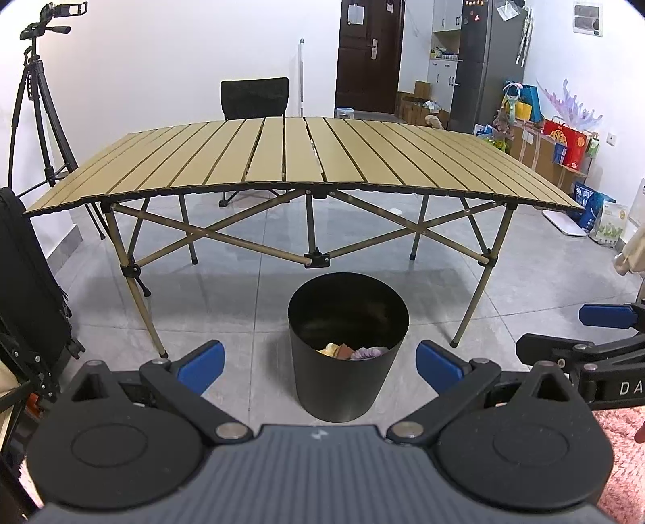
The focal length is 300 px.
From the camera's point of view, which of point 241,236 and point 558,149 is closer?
point 241,236

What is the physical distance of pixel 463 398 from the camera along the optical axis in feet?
0.230

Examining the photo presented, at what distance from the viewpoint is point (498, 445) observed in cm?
4.7

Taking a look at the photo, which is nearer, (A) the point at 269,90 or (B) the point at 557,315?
(B) the point at 557,315

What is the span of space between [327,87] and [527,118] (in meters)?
1.843

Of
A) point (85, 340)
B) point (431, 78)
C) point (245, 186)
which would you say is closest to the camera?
point (245, 186)

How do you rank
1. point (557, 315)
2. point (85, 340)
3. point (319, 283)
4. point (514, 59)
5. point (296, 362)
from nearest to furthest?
point (296, 362), point (319, 283), point (85, 340), point (557, 315), point (514, 59)

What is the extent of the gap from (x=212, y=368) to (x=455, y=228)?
4.684 feet

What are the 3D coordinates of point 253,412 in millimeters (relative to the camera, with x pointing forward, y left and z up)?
(628, 156, -329)

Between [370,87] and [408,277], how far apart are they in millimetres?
3800

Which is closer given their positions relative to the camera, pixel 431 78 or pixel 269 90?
pixel 269 90

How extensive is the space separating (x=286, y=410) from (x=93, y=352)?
2.022 feet

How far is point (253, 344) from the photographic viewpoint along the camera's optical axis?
2.567 feet

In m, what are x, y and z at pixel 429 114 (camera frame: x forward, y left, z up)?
(3.263, -1.359, 1.958)

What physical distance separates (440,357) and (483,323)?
91.0 centimetres

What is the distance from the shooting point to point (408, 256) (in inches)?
44.86

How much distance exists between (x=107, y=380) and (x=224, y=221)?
46.9 cm

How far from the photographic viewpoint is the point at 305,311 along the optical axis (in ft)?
2.025

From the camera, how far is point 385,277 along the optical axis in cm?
103.2

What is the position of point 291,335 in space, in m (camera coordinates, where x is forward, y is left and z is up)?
(0.496, 0.050, -0.111)

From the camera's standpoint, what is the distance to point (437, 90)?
3.428 m

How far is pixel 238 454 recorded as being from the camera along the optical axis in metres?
0.050

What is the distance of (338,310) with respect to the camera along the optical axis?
26.04 inches
